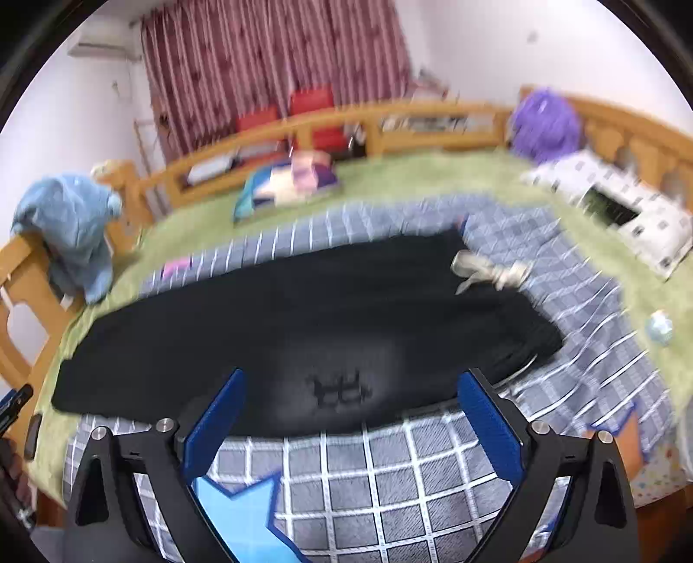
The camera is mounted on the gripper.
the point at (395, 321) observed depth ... 320 mm
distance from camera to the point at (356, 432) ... 244 mm
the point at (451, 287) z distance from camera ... 350 mm
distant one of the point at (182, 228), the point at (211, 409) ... the point at (182, 228)
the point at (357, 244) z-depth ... 484 mm
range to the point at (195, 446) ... 63 mm
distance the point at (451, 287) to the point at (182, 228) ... 971 mm
